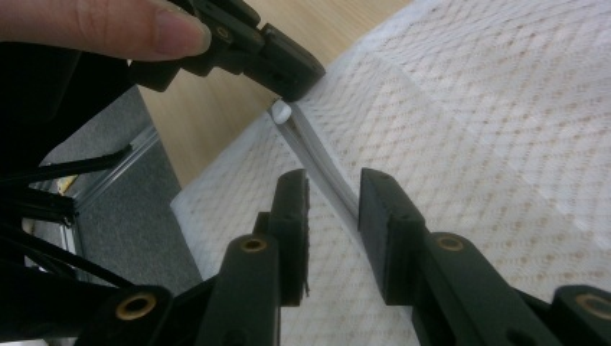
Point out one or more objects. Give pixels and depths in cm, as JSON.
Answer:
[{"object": "zipper", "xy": [324, 169], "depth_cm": 16.3}]

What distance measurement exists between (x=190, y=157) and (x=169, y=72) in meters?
0.079

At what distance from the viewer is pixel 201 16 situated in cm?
11.8

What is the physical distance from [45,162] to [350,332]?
162.0 centimetres

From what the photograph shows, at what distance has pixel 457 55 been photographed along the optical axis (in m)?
0.156

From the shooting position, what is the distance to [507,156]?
134 millimetres

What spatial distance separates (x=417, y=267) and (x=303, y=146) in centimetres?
11.1

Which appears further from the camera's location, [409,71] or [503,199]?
[409,71]

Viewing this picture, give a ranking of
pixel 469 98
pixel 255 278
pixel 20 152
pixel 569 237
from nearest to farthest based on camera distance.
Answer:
pixel 255 278 → pixel 569 237 → pixel 469 98 → pixel 20 152

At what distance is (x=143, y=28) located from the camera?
0.327ft

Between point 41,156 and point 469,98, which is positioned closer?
point 469,98

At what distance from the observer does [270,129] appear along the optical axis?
181 millimetres

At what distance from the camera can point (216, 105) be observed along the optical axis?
214mm

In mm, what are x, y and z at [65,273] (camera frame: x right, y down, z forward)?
(-806, 338, 1046)

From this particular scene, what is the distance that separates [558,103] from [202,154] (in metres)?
0.190

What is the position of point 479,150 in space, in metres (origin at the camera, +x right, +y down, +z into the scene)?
(0.078, -0.010, 0.140)

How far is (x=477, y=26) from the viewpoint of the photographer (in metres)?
0.155

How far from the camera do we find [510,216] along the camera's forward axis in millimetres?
127
